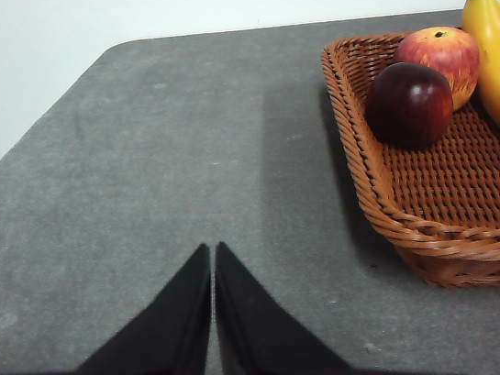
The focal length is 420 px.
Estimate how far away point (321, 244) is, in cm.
28.2
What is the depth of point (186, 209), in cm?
33.1
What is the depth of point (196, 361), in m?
0.095
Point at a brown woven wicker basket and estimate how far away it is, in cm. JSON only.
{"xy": [431, 200], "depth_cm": 28.9}
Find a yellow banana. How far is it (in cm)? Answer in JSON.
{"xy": [483, 7], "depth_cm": 36.7}
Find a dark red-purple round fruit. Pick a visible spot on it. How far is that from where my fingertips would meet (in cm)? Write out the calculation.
Where the fingertips would meet: at (216, 255), depth ≈ 12.3 cm
Dark red-purple round fruit: at (409, 104), depth ≈ 31.4 cm
Forward = object depth - fingertip depth = 31.4 - 12.3 = 19.1 cm
Right of the fingertips ≈ 14.6 cm
Down from the fingertips ≈ -6.8 cm
Distance = √(forward² + right² + down²) = √(19.1² + 14.6² + (-6.8)²) = 25.0 cm
